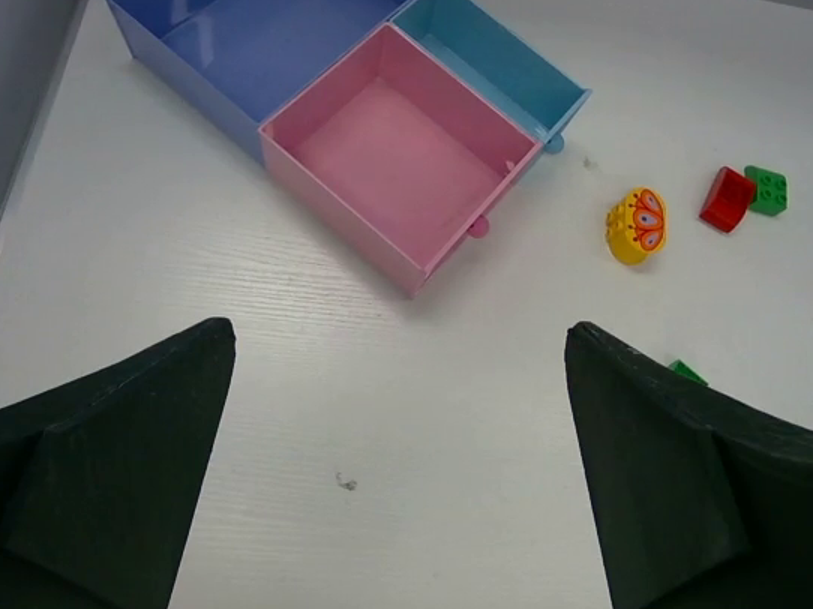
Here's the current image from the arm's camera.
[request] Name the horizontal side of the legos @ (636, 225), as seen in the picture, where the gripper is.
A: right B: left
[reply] B: left
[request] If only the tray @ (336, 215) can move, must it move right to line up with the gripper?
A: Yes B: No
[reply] A: Yes
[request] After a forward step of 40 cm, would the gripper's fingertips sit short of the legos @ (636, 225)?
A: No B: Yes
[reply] A: No
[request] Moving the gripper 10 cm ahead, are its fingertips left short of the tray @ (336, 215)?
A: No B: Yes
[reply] B: Yes
